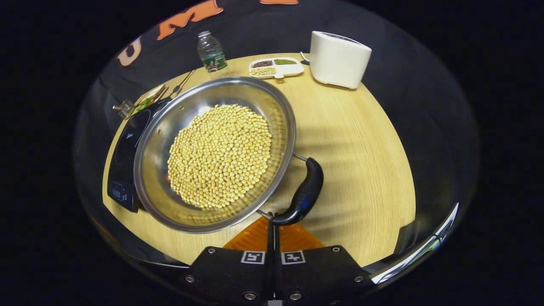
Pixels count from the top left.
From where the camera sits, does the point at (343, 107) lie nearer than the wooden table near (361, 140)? Nope
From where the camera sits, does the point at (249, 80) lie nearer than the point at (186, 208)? Nope
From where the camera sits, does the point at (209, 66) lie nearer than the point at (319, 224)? Nope
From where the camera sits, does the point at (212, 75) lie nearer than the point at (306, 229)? Nope
